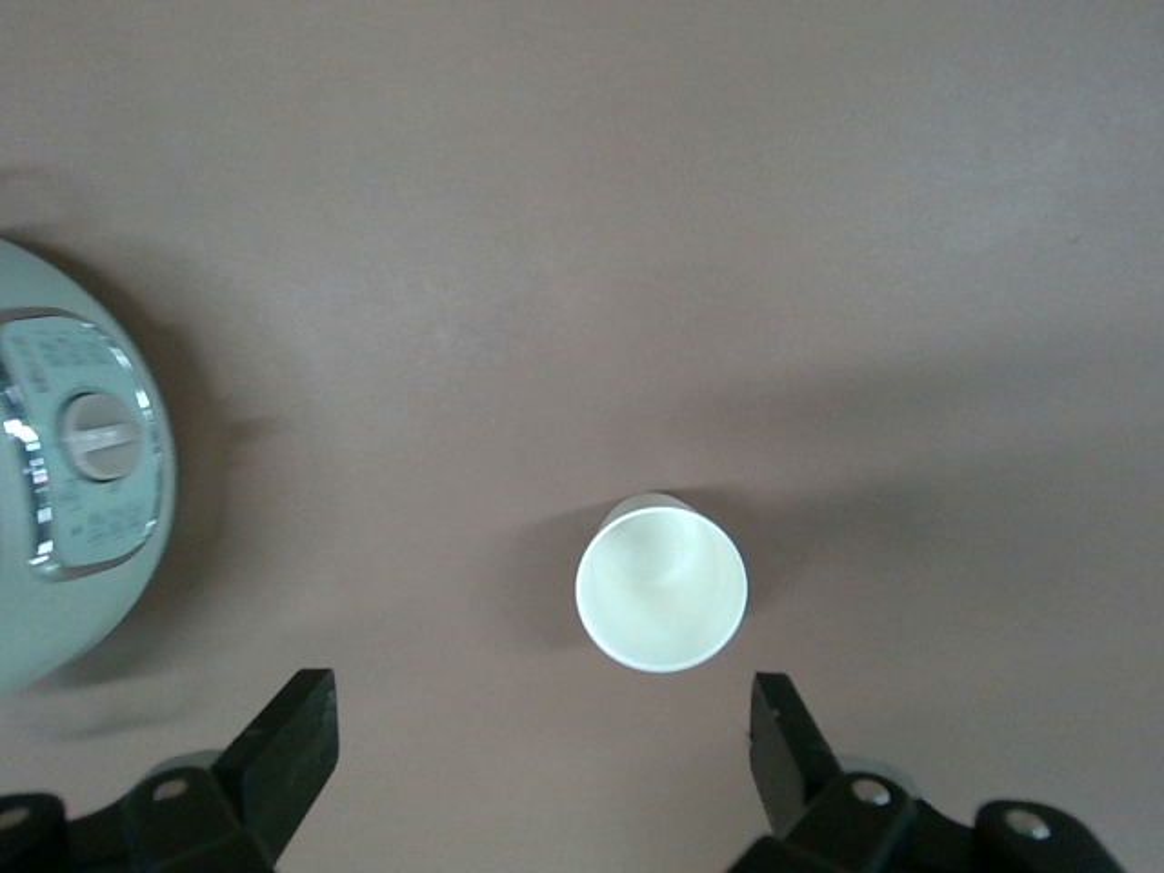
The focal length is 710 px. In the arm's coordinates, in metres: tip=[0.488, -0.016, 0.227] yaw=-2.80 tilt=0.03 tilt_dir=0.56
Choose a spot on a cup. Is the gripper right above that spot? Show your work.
Cup: pixel (661, 590)
Spot straight below the gripper: (582, 515)
Error right in the picture ≈ 0.044 m
Error up in the picture ≈ -0.043 m
Picture right, in the arm's axes = (cos(yaw), sin(yaw)) = (cos(-2.80), sin(-2.80)) = (-0.942, -0.335)
Picture up, in the arm's axes = (-sin(yaw), cos(yaw)) = (0.335, -0.942)
Move = error right * picture right + error up * picture up = 0.044 * (-0.942, -0.335) + (-0.043) * (0.335, -0.942) = (-0.056, 0.026) m
Target = tip + move = (0.488, -0.016) + (-0.056, 0.026) = (0.432, 0.010) m
Length of the move = sqrt((-0.056)^2 + 0.026^2) = 0.062 m
Lined up (within 0.02 m)? 0.062 >= 0.02, so no
